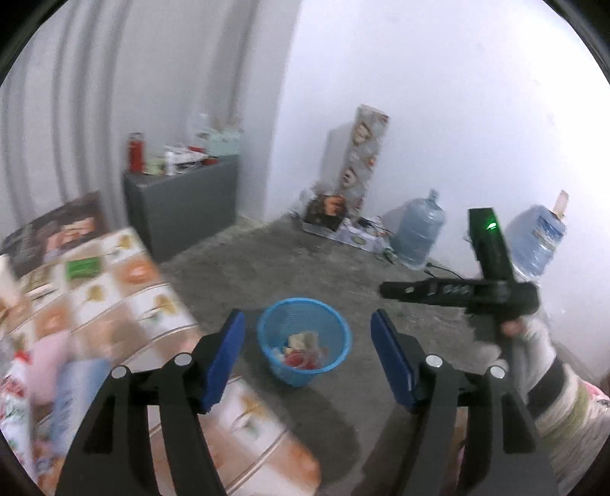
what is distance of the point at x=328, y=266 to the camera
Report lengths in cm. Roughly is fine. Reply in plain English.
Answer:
Estimated at 126 cm.
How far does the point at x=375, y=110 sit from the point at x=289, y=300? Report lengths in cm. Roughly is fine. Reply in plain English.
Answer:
Roughly 119 cm in a straight line.
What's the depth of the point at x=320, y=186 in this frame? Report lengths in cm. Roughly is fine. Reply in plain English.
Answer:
About 173 cm from the camera.
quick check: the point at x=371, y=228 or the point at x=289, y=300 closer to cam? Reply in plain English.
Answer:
Looks like the point at x=289, y=300.
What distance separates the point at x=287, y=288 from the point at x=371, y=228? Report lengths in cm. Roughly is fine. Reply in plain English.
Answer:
Around 72 cm.
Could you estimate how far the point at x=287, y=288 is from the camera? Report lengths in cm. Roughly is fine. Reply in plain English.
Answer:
Around 107 cm.
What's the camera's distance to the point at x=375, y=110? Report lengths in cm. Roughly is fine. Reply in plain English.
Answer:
Estimated at 115 cm.
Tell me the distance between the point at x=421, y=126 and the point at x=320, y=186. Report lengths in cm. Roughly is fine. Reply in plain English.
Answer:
Best guess: 87 cm.
